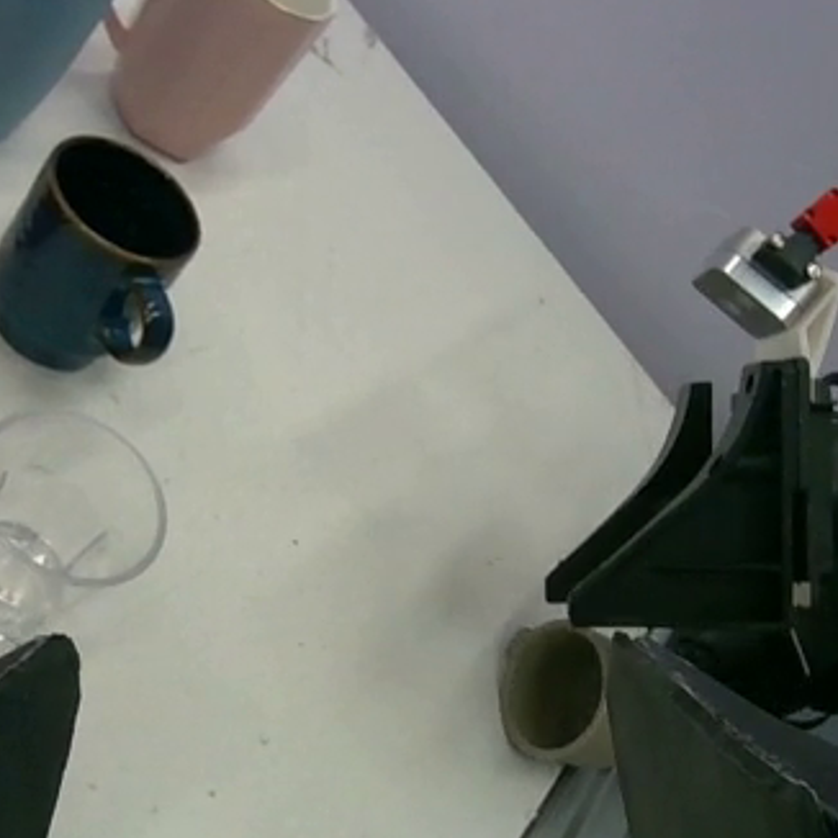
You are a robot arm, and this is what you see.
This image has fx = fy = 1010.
Question: Suppose the wrist-camera picture is spun 180 degrees. Of the beige mug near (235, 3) or the dark blue cup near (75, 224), which ends up closer to the image's bottom?
Answer: The beige mug.

Question: If you tore the picture into two strips with a vertical tear separating the dark blue cup from the beige mug, which strip would the dark blue cup be on, the left or right strip?
Answer: Left.

Question: If you cut the photo vertically between the beige mug and the dark blue cup, would the dark blue cup be on the right-hand piece?
Answer: No.

